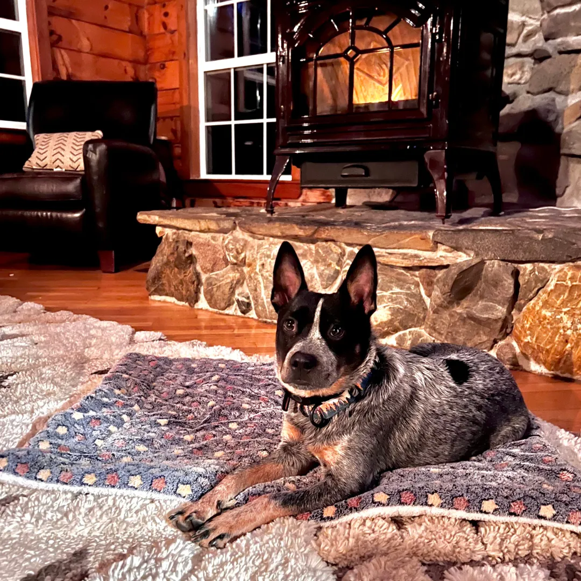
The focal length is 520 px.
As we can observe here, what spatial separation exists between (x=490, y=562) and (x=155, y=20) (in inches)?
216

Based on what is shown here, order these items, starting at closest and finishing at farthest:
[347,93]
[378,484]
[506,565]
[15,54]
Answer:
[506,565] → [378,484] → [347,93] → [15,54]

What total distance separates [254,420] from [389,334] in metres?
0.96

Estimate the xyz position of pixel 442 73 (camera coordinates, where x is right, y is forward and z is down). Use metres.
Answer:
(0.68, 2.34, -0.97)

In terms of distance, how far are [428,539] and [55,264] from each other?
3.96m

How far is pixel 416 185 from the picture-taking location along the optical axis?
99.9 inches

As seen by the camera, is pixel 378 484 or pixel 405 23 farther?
pixel 405 23

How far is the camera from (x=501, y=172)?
3385 mm

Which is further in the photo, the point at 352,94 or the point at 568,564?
the point at 352,94

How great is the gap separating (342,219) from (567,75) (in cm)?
169

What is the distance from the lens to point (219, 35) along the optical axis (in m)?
4.93

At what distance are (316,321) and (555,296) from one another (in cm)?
128

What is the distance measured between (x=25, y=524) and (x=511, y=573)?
1.05m

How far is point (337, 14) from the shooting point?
2.57 m

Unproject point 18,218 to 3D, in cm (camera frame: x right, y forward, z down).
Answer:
(-201, 383, -53)

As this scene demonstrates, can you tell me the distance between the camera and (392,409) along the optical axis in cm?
138

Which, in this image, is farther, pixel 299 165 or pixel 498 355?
pixel 299 165

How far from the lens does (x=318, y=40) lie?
2.70 m

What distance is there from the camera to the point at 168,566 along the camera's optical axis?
3.43 feet

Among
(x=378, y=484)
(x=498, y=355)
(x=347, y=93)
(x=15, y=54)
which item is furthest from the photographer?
(x=15, y=54)

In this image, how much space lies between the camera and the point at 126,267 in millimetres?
4195

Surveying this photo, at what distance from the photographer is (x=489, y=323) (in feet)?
7.25

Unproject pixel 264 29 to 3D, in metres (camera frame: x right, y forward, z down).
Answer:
(-0.23, 4.62, -2.32)
